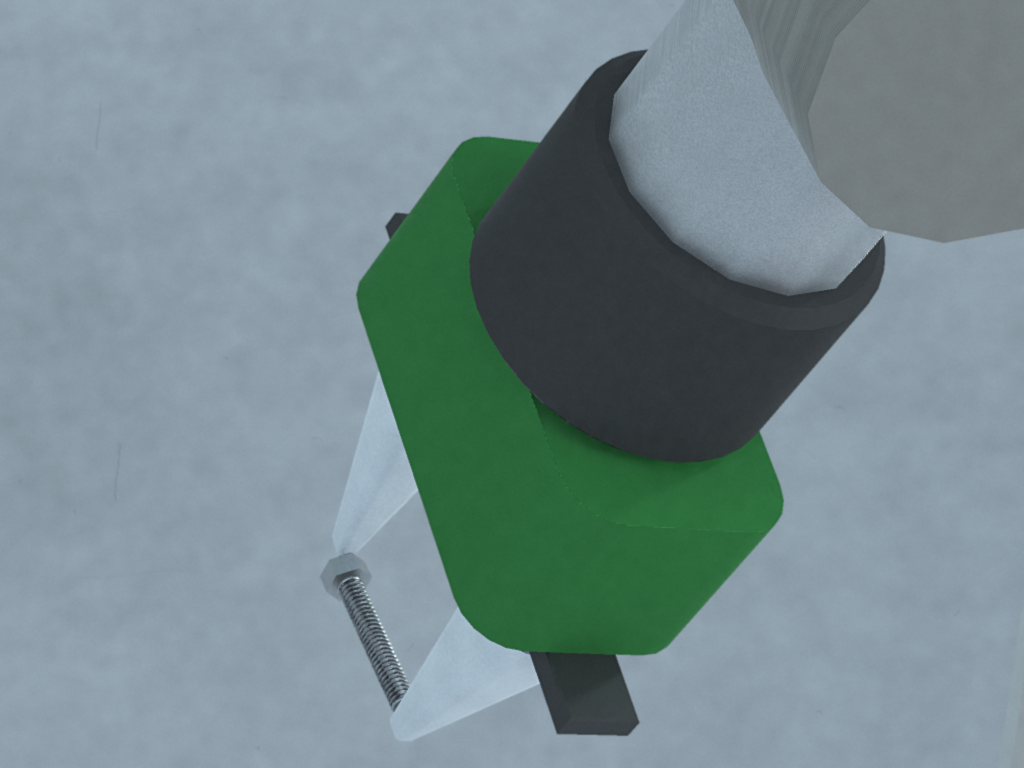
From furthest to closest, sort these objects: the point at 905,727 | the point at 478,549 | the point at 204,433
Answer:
the point at 204,433
the point at 905,727
the point at 478,549

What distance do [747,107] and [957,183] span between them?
43 mm

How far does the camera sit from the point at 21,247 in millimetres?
2875

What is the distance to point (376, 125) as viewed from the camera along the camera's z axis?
2.973 metres

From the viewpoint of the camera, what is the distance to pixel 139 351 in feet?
9.200

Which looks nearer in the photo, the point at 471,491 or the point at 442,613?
the point at 471,491

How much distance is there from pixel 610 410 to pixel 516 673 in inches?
3.02

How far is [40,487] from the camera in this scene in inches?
106.79

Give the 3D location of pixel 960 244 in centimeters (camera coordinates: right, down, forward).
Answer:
(30.3, -9.4, 289.6)

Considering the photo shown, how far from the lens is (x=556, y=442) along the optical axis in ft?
2.781

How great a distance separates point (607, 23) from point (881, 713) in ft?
2.209

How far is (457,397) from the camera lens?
876mm

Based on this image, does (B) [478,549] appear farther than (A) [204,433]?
No

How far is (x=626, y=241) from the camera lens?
82.1cm

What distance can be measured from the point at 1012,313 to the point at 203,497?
0.558 metres

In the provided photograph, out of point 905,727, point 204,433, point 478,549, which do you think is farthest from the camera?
point 204,433

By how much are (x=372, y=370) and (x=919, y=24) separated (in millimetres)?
2048

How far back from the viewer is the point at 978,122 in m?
0.776

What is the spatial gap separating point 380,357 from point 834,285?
11.3 centimetres

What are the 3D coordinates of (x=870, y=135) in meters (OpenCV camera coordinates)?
(0.064, -0.045, 0.770)

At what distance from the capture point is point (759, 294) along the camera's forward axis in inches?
32.49

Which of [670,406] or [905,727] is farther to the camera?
[905,727]

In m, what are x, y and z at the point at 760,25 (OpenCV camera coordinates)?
(0.045, -0.065, 0.779)
